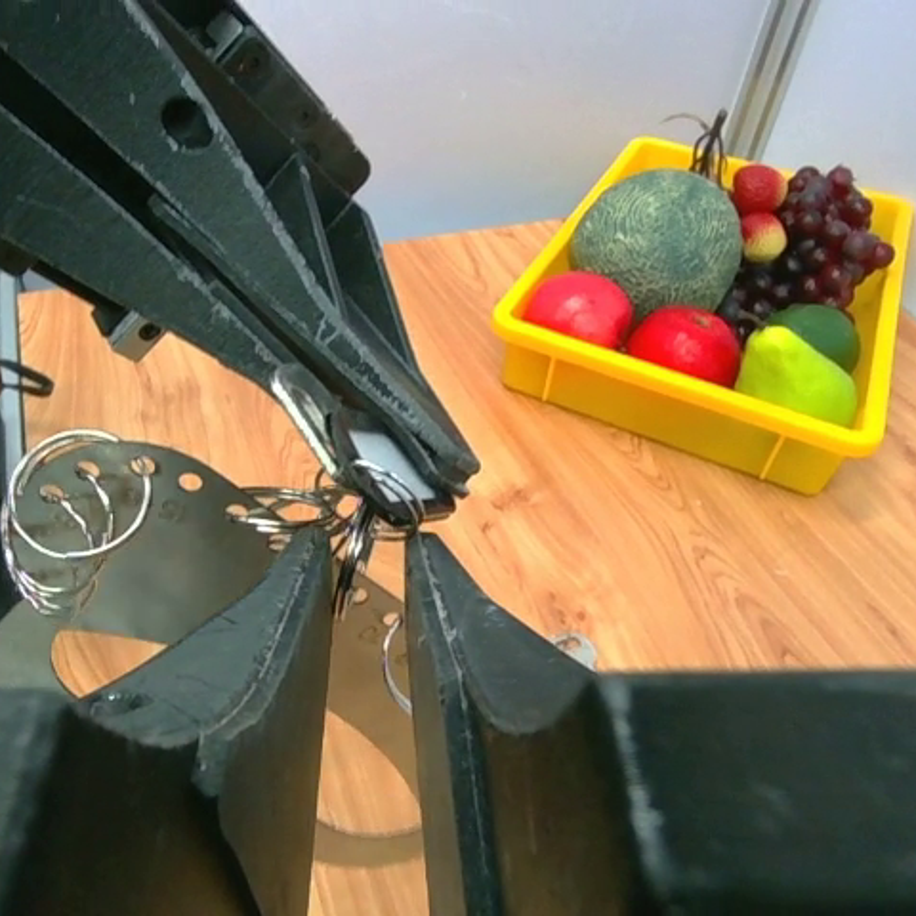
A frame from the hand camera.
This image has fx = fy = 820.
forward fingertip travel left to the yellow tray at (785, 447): 243mm
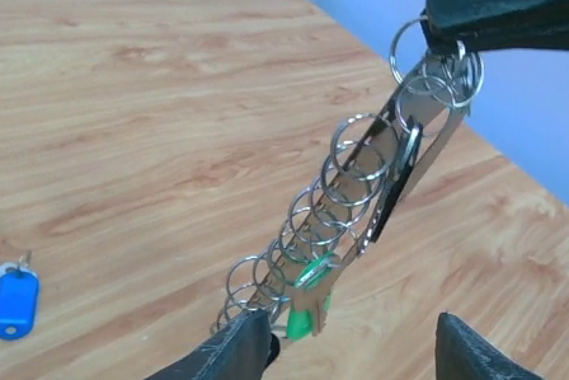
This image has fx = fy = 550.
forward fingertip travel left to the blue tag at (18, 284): 119mm
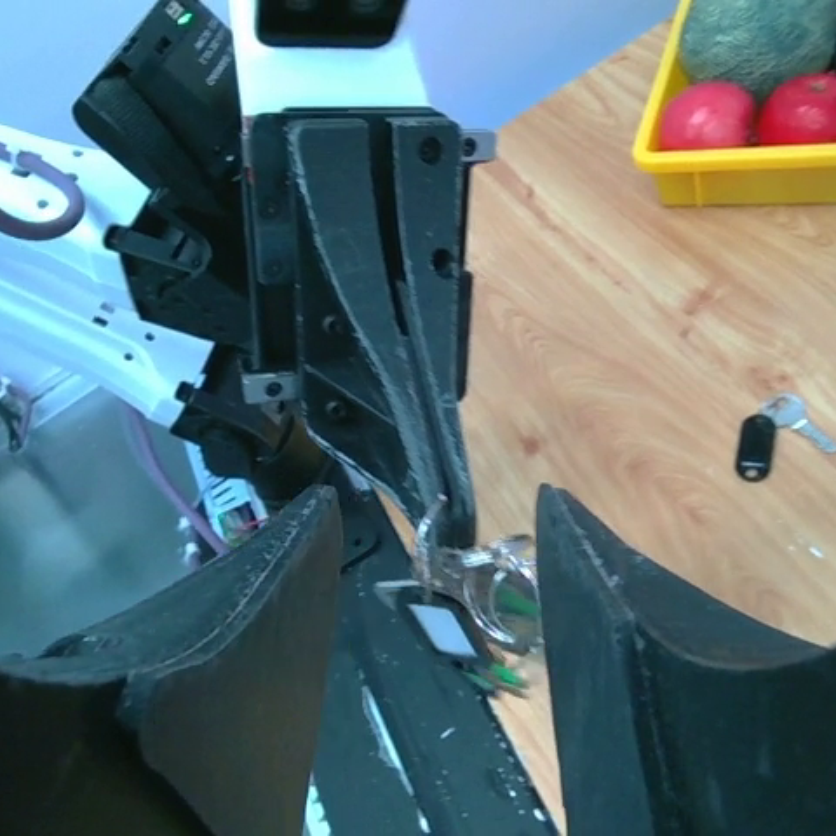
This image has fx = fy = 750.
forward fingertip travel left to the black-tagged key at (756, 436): 217mm
